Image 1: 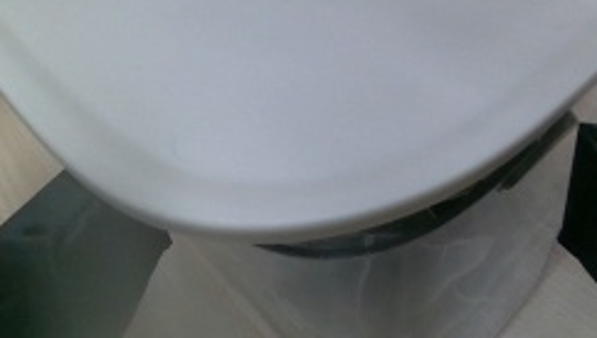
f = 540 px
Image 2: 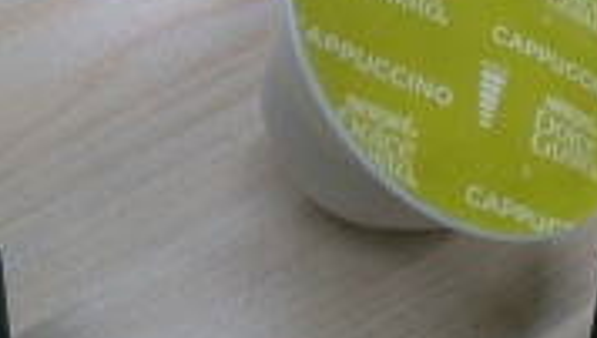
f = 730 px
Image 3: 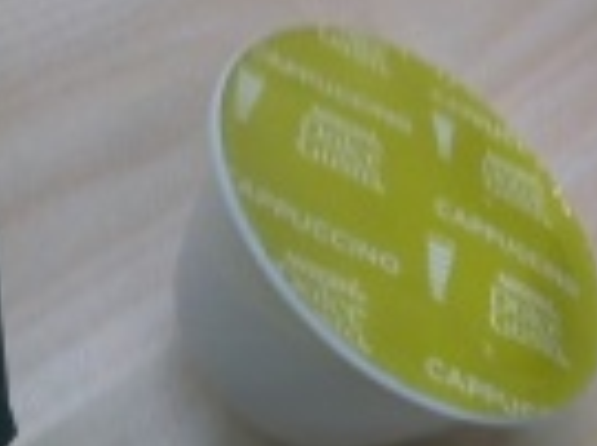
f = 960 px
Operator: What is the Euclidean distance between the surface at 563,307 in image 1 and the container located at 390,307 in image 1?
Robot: 3.9 inches
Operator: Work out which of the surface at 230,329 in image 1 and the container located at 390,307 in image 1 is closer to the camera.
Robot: the container located at 390,307 in image 1
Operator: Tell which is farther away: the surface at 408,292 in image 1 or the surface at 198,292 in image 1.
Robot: the surface at 198,292 in image 1
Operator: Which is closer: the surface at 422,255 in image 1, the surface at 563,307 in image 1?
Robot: the surface at 422,255 in image 1
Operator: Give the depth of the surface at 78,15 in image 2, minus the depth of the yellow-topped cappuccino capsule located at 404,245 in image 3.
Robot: 1.4 inches
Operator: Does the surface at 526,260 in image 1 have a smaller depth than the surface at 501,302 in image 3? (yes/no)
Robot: no
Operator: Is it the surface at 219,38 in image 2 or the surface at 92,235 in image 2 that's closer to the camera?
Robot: the surface at 92,235 in image 2
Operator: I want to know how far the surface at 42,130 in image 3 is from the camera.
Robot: 5.9 inches
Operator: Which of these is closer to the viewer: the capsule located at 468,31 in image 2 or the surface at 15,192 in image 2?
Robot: the capsule located at 468,31 in image 2
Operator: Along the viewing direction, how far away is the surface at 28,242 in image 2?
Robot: 4.5 inches
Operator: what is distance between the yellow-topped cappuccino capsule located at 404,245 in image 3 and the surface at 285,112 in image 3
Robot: 0.8 inches
